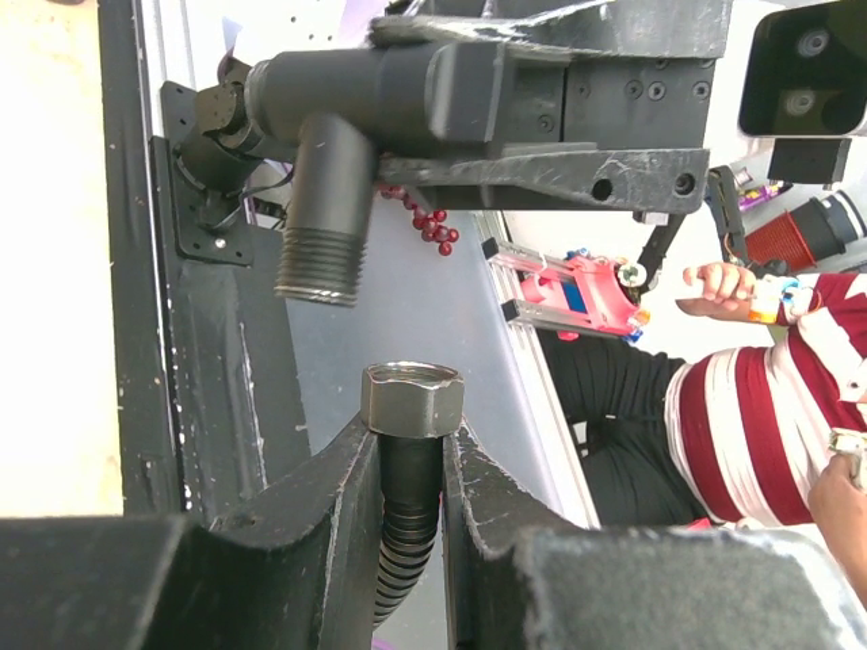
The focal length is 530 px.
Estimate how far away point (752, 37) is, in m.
0.182
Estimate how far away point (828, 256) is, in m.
1.982
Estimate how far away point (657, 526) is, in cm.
97.6
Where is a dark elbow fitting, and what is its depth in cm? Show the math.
Pixel: (339, 159)
Edge pixels: (314, 301), (344, 119)
Size in the image = sqrt((344 - 314)^2 + (301 - 119)^2) = 184 px
Real size ≈ 4.2 cm
Distance = focal length * real size / size in the image = 530 * 4.2 / 184 = 12.1 cm
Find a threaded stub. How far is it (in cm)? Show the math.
Pixel: (320, 260)
Edge pixels: (280, 260), (361, 272)
Size in the image = sqrt((361 - 280)^2 + (272 - 260)^2) = 82 px
Real size ≈ 1.8 cm
Distance = focal length * real size / size in the image = 530 * 1.8 / 82 = 11.6 cm
